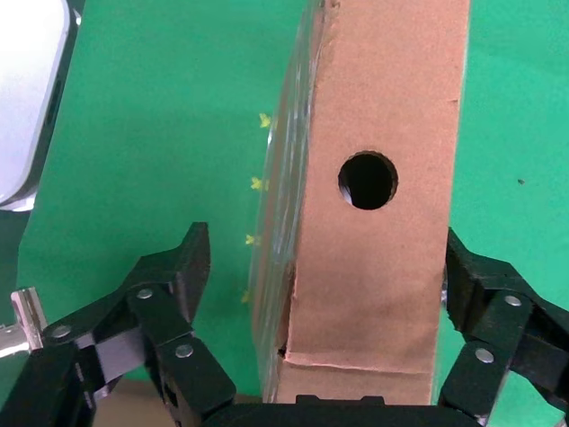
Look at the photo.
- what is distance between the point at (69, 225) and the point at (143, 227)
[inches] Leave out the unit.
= 2.8
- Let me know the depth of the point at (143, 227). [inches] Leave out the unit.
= 15.2
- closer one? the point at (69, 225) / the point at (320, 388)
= point at (320, 388)
